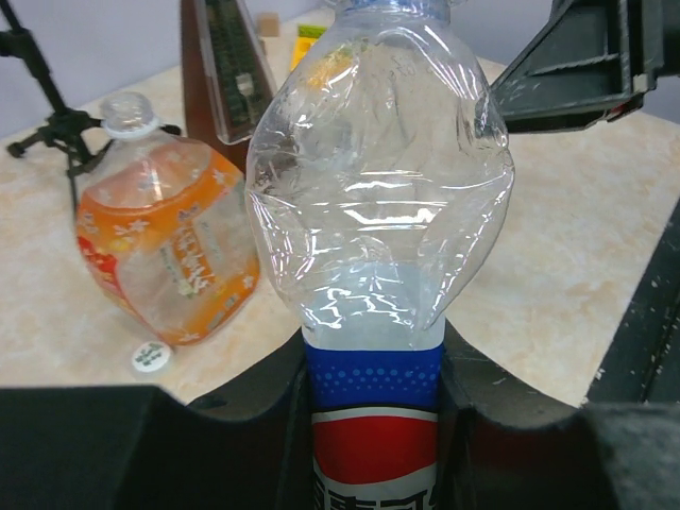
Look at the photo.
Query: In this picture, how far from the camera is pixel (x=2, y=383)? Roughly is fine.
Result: 37 centimetres
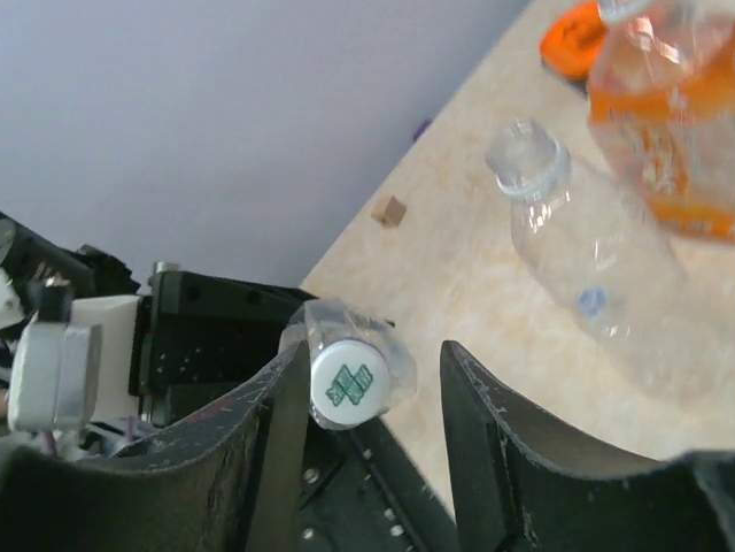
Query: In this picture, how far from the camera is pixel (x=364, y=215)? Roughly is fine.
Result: 76 centimetres
